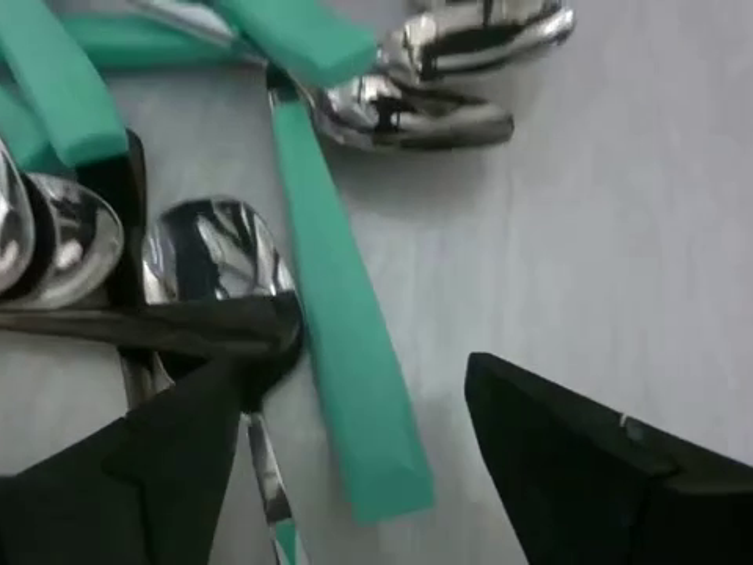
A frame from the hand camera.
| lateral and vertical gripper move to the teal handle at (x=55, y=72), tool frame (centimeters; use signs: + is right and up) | (-7.8, 6.2) |
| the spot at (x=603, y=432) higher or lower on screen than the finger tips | lower |
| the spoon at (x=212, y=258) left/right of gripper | left |
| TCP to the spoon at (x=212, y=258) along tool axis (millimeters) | 23 |
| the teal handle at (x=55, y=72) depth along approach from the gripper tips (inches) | 2.1 |
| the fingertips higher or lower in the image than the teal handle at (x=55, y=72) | lower |
